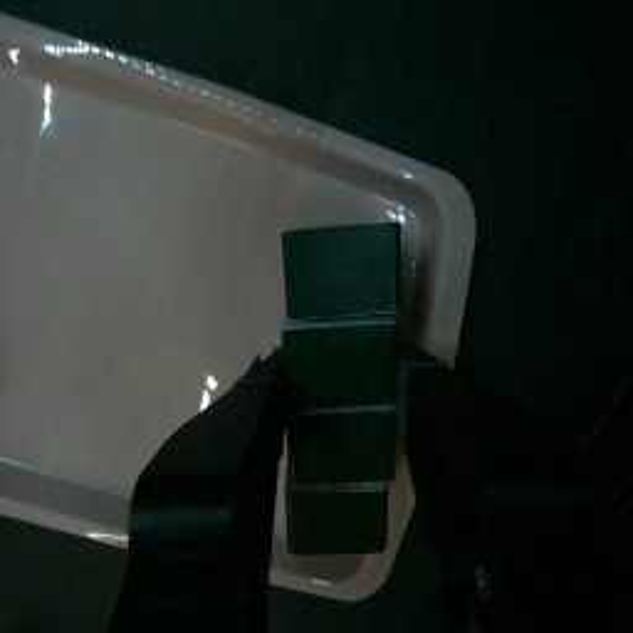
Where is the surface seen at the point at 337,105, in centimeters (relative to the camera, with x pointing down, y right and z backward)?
(-6.3, 0.7, -15.2)

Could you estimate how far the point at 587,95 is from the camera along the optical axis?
15.4 cm

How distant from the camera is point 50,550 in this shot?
0.18m

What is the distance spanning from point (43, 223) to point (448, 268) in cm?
16.6

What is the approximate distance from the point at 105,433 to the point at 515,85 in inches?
8.17

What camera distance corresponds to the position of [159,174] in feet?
0.51

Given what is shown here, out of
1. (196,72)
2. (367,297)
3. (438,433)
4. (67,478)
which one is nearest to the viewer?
(438,433)

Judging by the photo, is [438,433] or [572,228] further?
[572,228]

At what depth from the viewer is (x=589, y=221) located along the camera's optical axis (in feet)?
0.54

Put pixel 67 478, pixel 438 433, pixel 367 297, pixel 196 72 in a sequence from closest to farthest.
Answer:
pixel 438 433
pixel 367 297
pixel 196 72
pixel 67 478

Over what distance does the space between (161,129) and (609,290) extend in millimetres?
197

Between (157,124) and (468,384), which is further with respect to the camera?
(157,124)

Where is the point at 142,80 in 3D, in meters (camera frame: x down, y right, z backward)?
(-0.067, -0.066, -0.144)

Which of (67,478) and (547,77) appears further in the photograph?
(67,478)

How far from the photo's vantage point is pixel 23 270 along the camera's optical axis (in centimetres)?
16.0

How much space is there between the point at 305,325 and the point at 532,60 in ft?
0.40

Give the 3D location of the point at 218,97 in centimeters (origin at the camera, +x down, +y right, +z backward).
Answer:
(-6.2, -3.8, -14.5)

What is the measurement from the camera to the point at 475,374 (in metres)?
0.17

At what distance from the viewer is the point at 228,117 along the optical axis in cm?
14.7

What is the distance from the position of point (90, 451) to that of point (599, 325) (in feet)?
0.77

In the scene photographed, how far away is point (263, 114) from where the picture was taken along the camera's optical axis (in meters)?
0.15

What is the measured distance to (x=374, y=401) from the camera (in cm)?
12.6

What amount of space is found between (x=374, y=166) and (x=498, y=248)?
0.06 metres
